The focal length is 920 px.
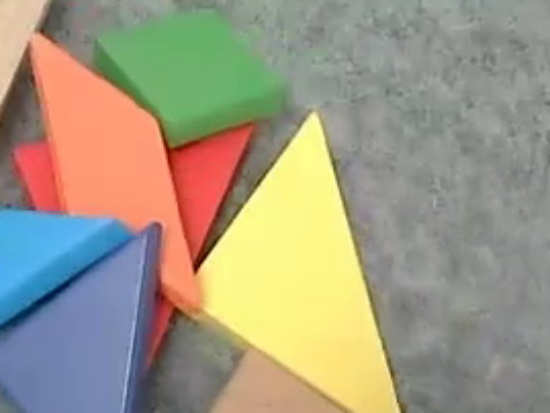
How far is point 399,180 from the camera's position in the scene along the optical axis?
0.881ft

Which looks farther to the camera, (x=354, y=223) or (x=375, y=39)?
(x=375, y=39)

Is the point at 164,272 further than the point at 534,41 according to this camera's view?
No

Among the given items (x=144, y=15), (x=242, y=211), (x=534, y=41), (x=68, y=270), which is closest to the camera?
(x=68, y=270)

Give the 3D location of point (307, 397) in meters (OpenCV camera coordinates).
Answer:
(0.008, 0.047, 0.223)

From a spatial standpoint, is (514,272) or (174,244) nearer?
(174,244)

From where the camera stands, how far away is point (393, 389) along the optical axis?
230 mm

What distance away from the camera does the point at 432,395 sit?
0.802ft

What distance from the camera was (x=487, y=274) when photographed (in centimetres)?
26.5

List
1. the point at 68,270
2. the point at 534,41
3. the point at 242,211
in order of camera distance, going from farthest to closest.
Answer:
1. the point at 534,41
2. the point at 242,211
3. the point at 68,270

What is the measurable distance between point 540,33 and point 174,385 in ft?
0.581

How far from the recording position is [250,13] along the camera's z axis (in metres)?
0.275

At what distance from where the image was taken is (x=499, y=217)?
27.5 centimetres

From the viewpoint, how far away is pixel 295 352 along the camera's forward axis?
0.226 metres

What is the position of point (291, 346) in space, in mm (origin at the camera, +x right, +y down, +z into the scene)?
(4, 34, 226)

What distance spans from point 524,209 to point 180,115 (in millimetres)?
111

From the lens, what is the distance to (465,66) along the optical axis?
29.6cm

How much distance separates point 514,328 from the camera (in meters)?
0.261

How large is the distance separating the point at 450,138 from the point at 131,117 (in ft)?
0.330

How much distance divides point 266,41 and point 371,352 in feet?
0.319

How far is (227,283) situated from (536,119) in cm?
12.8

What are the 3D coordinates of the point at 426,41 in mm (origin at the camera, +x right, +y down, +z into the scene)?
(48, -52, 294)
